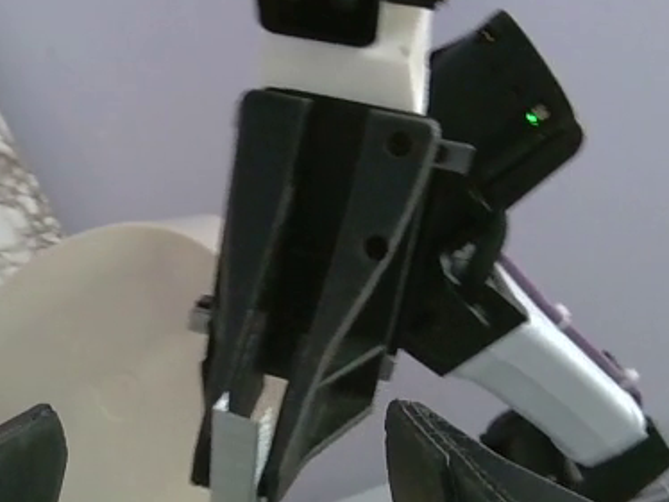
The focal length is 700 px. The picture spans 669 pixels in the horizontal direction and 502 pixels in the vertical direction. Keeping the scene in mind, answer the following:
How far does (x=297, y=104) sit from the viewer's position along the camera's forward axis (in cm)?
22.3

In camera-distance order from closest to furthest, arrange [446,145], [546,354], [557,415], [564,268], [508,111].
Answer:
[446,145] → [508,111] → [546,354] → [557,415] → [564,268]

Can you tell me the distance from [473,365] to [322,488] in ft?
1.826

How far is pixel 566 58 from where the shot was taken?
753mm

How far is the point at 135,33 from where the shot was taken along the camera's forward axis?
2.568ft

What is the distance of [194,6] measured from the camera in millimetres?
777

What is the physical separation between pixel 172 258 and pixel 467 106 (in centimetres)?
23.0

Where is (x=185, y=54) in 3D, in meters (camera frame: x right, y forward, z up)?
(-0.166, 0.787, 0.216)

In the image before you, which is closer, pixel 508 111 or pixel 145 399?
pixel 508 111

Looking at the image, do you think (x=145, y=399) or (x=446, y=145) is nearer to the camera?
(x=446, y=145)

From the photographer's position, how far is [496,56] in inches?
11.63

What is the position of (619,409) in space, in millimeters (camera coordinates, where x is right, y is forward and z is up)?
(181, 459, -102)

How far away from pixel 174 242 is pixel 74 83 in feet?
1.417

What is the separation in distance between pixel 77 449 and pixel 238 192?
1.109 ft

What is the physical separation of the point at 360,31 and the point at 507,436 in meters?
0.382

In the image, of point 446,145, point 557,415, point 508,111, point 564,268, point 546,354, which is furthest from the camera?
point 564,268

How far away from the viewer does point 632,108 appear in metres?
0.765

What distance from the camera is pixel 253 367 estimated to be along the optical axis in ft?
0.727

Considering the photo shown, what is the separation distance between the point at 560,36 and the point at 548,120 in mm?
493

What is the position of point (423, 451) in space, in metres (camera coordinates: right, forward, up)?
(0.015, 0.117, -0.034)

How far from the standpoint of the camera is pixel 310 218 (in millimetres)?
240

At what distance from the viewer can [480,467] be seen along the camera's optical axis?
10.2cm

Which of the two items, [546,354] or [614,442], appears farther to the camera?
[614,442]
